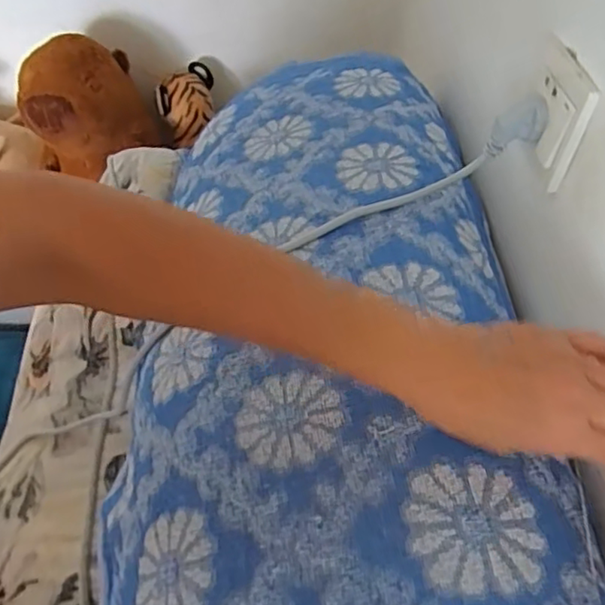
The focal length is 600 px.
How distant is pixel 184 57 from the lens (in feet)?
3.417

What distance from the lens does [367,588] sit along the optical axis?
0.327 meters

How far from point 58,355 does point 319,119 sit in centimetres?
46.4

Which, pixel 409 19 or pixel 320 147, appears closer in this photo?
pixel 320 147

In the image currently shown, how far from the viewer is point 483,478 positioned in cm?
35.5

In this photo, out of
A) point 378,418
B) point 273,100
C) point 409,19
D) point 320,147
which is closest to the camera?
point 378,418

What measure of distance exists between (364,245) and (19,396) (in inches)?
22.75

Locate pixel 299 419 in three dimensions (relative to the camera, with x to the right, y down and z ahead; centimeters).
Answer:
(-0.1, 7.5, 39.6)

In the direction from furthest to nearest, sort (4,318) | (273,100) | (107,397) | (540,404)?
(4,318)
(107,397)
(273,100)
(540,404)

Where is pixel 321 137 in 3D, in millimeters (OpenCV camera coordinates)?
(19, -165, 586)

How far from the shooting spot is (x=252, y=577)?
13.85 inches

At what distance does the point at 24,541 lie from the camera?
65.1 cm

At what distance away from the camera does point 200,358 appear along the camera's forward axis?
0.473 metres

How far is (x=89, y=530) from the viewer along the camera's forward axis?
2.050 feet

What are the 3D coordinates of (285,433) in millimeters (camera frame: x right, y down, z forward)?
(-10, 83, 394)

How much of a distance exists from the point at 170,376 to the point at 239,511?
14.5cm

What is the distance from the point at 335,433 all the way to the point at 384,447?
0.106 ft

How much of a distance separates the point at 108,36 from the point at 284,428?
2.845 ft

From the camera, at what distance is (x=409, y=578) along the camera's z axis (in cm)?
32.6

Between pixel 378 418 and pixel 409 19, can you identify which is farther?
pixel 409 19

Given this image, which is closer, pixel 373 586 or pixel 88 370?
pixel 373 586

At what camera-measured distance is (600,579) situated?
0.349m

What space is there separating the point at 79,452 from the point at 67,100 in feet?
1.643
